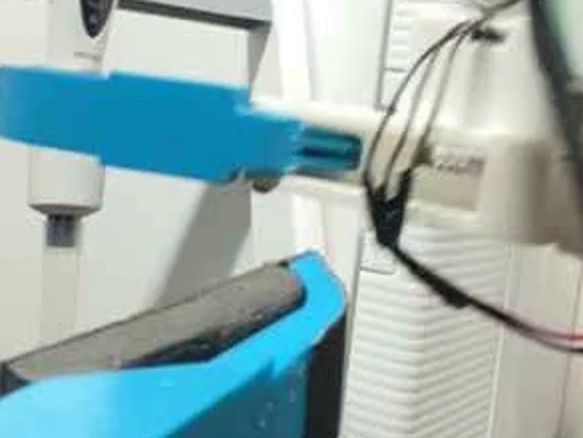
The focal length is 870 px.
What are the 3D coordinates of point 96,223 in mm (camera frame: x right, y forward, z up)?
(-136, 599, -4)

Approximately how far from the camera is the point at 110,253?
59.4cm

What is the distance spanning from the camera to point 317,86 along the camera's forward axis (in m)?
0.486

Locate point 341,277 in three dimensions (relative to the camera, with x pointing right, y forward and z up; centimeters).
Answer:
(2.7, 48.9, -3.2)

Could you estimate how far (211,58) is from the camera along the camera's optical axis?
1.738 feet

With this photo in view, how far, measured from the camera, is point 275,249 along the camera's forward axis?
47.3cm

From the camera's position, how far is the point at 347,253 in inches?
19.26

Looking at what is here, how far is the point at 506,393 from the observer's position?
598mm

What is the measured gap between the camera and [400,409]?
48.7 cm

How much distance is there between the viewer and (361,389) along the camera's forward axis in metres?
0.491

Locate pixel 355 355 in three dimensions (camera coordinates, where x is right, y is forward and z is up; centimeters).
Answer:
(3.4, 49.0, -7.5)

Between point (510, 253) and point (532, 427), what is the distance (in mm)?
170

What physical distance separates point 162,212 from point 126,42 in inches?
4.69

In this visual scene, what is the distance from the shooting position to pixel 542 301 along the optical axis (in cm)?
63.7
